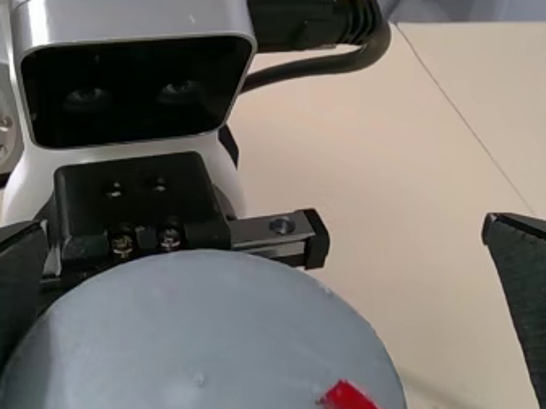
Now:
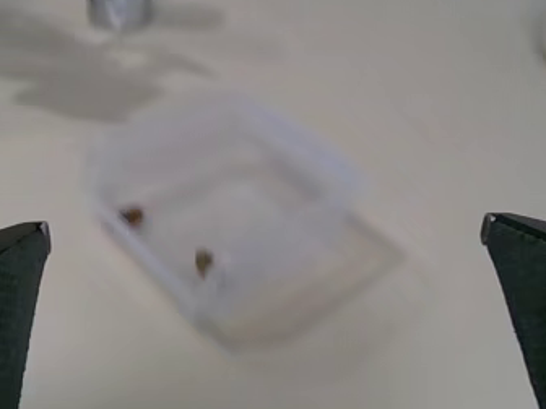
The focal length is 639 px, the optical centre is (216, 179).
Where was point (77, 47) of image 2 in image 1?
hidden
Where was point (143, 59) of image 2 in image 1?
[341, 272]
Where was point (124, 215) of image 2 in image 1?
out of view
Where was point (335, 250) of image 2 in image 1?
out of view
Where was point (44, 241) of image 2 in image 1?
on the gripper
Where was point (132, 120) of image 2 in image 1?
hidden
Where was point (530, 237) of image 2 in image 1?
on the gripper
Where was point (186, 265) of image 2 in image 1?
out of view
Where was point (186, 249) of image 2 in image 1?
out of view
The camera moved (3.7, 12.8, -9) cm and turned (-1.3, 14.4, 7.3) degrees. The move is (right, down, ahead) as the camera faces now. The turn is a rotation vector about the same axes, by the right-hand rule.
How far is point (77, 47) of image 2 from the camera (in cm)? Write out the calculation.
Match in image 1: hidden, so can't triangulate
Depth ≈ 46.4 cm
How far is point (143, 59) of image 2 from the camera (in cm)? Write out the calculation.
Match in image 1: (341, 272)
Lens distortion: small
Without the rotation = (341, 272) rotated by (1.3, -14.4, -7.3) degrees = (189, 249)
Shift in y = 249 − 59 = 190 px
Pixels from centre = 249 − 179 = 70 px
Depth = (focal length × move down − pixels from centre × move ahead) ÷ shift = (639 × 12.8 − 70 × (-9)) ÷ 190 = (8179.2 − (-630)) ÷ 190 = 8809.2 ÷ 190 = 46.4 cm
